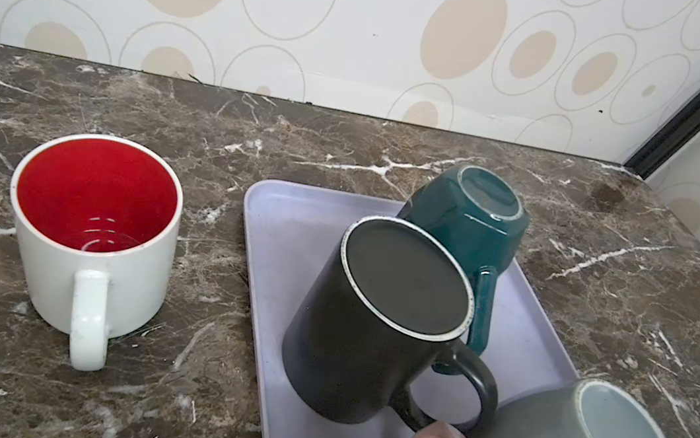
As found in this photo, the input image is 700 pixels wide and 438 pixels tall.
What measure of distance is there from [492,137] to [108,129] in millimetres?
539

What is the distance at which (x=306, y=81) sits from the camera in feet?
1.817

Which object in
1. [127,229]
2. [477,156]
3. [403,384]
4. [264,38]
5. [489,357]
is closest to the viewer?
[403,384]

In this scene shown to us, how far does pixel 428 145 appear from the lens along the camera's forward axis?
22.71 inches

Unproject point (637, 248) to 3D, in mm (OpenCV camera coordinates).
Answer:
(346, 39, 613)

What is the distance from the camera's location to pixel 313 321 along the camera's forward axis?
24.8 cm

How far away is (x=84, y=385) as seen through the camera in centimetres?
22.2

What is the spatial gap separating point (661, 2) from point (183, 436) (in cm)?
71.4

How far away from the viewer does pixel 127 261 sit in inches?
7.95

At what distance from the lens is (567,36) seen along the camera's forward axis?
63.3 centimetres

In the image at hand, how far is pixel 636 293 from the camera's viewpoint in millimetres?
538

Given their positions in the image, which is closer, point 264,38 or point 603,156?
point 264,38

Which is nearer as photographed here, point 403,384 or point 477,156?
point 403,384

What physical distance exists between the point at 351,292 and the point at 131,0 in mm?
382

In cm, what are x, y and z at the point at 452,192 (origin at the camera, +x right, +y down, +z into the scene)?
(6.1, -1.4, 29.4)

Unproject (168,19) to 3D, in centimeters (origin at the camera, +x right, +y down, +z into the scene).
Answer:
(-19.0, -19.1, 45.4)

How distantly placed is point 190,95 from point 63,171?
8.99 inches

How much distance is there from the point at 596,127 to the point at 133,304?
29.09 inches

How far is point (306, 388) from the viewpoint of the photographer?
26.7cm

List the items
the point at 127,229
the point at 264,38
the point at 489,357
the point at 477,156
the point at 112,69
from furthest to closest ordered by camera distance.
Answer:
1. the point at 477,156
2. the point at 264,38
3. the point at 112,69
4. the point at 489,357
5. the point at 127,229

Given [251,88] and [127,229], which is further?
[251,88]

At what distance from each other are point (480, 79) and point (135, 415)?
56.9cm

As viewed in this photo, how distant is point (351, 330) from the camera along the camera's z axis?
0.748ft
